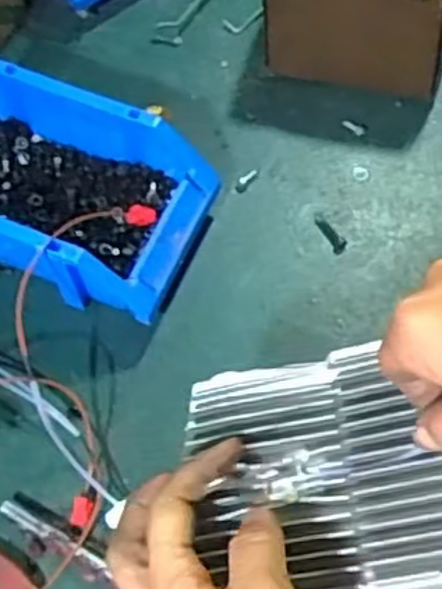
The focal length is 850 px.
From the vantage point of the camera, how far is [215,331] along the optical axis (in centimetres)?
55.5

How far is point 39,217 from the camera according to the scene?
0.58m

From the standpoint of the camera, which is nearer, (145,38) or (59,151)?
(59,151)

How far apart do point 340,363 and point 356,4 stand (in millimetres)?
284

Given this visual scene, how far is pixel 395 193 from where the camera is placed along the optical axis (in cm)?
59.5

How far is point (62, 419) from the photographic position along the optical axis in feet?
1.71

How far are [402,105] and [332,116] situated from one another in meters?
0.05

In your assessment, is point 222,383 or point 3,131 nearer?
point 222,383

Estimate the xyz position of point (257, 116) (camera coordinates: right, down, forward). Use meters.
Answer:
(0.027, -0.133, 0.632)

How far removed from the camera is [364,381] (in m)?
0.39

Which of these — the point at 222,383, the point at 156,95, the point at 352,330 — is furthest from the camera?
the point at 156,95

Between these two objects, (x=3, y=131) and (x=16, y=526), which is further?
(x=3, y=131)

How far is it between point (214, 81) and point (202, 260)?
0.513 ft

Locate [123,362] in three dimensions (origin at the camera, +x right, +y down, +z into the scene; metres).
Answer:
(-0.062, 0.043, 0.552)

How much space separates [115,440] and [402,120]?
313 mm

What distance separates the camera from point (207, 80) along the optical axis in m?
0.65

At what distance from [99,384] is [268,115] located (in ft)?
0.78

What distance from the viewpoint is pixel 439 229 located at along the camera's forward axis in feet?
1.90

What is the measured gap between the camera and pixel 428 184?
594 mm

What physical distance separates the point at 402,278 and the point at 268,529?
26.9 centimetres

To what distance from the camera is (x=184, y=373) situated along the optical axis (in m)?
0.54

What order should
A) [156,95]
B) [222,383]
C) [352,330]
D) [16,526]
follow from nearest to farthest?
[222,383] → [16,526] → [352,330] → [156,95]

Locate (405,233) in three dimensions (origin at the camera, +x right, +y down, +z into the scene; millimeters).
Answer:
(128, -42, 582)
